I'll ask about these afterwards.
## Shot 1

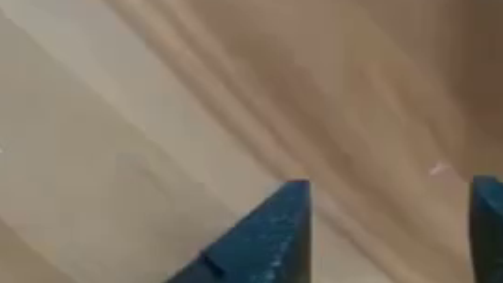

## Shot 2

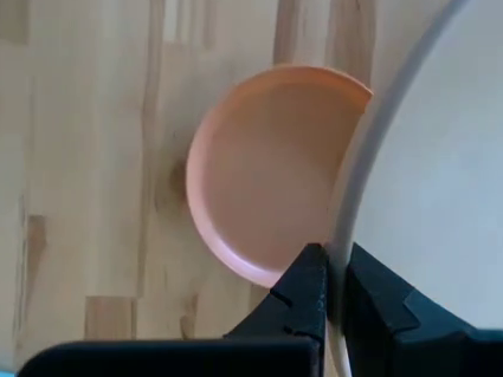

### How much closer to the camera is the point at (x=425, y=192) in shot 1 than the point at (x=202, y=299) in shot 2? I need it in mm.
205

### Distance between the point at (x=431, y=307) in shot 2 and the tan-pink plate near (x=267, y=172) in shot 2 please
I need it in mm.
269

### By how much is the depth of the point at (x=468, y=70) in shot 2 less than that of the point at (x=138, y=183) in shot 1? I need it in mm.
28

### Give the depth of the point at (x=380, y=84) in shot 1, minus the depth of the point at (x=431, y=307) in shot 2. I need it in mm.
60

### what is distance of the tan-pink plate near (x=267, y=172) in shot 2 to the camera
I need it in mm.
330

